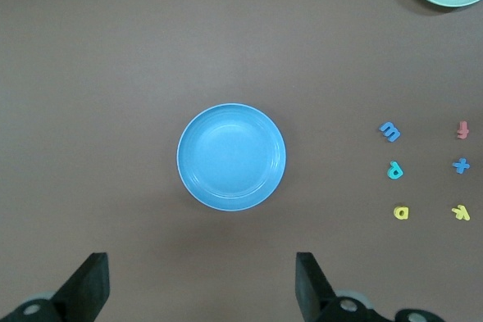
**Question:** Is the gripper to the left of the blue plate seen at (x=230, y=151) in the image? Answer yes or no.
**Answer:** Yes.

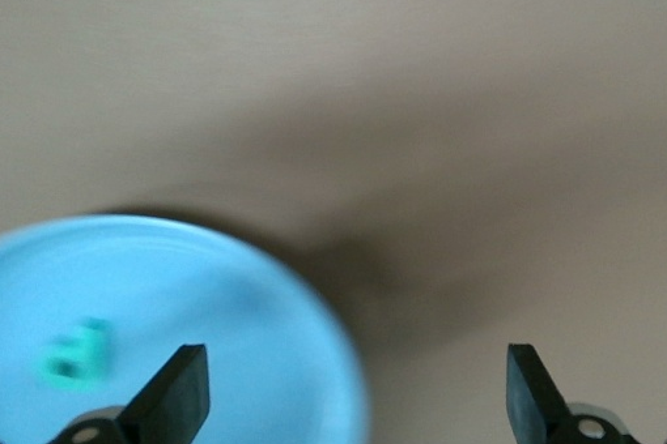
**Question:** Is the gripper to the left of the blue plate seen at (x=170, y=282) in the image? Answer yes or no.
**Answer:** No.

